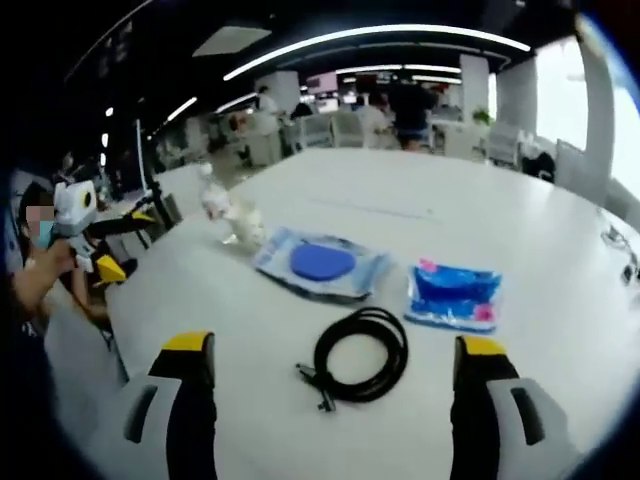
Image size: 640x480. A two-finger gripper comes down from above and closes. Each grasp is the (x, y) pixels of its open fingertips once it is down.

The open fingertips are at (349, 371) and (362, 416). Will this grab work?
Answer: Yes

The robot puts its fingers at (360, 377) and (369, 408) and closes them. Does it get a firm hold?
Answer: Yes

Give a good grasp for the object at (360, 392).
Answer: [[363, 373], [381, 406]]

